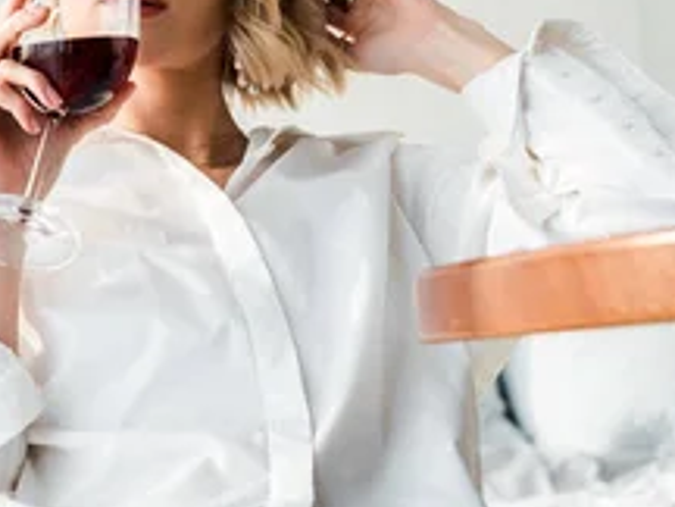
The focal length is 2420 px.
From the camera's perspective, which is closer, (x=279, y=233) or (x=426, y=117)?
(x=279, y=233)

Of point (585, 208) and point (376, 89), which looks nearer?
point (585, 208)

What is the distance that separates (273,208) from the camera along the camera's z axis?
180 cm

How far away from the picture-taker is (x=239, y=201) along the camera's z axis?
1818 mm

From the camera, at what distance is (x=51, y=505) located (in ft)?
5.47

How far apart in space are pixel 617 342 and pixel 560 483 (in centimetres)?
40

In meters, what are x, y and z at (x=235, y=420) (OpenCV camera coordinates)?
(-0.07, 0.12, 1.68)

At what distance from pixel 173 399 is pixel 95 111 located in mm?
206

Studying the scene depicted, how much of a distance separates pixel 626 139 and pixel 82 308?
40cm

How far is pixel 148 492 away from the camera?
1.64 metres

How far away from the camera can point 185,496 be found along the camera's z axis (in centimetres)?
164

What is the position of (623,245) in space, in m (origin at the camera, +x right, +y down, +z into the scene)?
(0.08, 0.00, 0.71)

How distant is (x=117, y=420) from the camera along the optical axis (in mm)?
1676

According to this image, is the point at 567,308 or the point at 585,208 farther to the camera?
the point at 585,208

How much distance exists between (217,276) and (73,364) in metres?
0.13

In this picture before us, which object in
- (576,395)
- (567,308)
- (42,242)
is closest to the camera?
(567,308)

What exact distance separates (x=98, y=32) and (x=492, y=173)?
0.35 metres

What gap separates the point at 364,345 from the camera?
1693mm

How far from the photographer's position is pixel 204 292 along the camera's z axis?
1.73 metres

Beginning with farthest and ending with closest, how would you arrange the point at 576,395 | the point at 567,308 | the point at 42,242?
the point at 576,395 > the point at 42,242 > the point at 567,308

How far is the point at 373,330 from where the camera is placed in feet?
5.61

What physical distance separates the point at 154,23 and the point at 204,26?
55 mm

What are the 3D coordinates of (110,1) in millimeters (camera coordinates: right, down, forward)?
(-152, -168, 1614)
